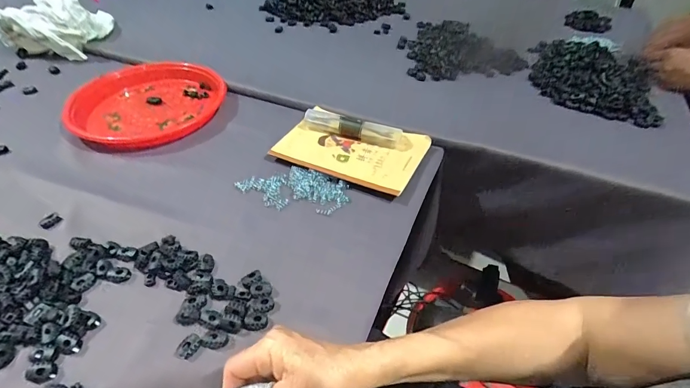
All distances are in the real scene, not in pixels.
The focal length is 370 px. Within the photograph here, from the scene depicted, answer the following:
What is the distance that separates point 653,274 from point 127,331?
720mm

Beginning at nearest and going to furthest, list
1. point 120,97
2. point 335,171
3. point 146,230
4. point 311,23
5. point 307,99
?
point 146,230
point 335,171
point 120,97
point 311,23
point 307,99

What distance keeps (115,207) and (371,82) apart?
0.924 meters

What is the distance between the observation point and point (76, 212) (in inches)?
18.98

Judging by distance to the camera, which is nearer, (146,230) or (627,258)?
(146,230)

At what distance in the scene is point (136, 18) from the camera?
1347mm

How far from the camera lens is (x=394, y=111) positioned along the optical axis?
1.382 m

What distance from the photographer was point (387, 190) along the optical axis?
0.501m

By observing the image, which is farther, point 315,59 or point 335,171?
point 315,59

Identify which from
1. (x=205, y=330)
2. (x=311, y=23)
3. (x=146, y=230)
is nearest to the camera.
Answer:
(x=205, y=330)

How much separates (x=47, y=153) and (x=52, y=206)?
14.0 centimetres

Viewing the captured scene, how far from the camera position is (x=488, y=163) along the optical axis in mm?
578

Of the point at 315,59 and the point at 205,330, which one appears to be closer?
the point at 205,330

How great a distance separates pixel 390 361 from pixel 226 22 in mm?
1287

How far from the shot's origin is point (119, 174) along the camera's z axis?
0.527 meters

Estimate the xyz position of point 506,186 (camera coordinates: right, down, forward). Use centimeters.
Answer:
(25.8, -1.2, 59.2)

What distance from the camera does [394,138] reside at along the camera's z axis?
1.874 ft

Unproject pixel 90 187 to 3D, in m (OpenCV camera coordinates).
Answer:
(-0.353, -0.010, 0.515)

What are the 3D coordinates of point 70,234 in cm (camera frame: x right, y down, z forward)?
(-33.6, 5.0, 45.4)

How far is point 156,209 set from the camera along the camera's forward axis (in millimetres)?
486

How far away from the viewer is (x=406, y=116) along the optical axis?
1396 mm

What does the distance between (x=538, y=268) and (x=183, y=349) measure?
1.864 feet

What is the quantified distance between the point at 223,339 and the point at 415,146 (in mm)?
379
